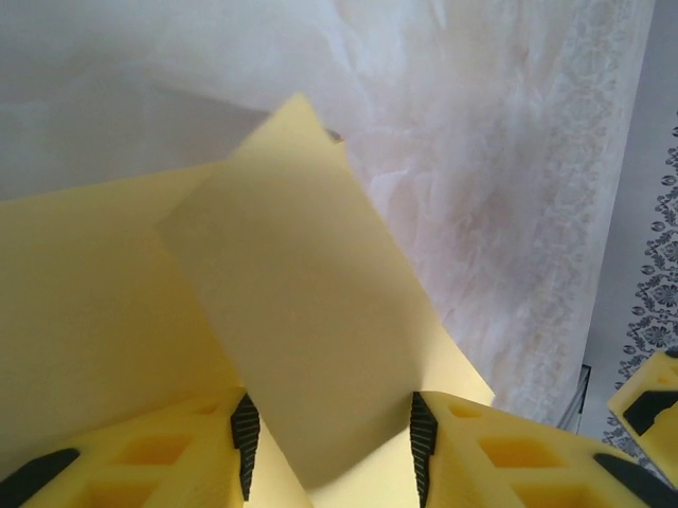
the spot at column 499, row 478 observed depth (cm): 6
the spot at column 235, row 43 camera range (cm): 8
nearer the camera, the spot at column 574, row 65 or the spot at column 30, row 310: spot at column 30, row 310
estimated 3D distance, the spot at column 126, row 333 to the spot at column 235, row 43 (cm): 6
